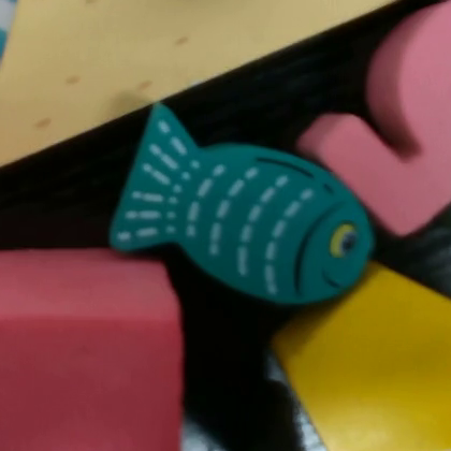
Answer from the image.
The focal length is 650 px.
Query: Is the teal fish at <261, 217> more than 0.047m wide, edge to edge? Return a boolean.
Result: False
Query: real length of the teal fish at <261, 217>?
Result: 0.041m.
Query: what is distance between the yellow pentagon at <384, 362> and the teal fish at <261, 217>
Result: 0.036m.
Query: Checking: how far is the teal fish at <261, 217> from my camera right now?
Result: 0.102m.
Query: Depth reading at the yellow pentagon at <384, 362>?
Result: 0.114m.
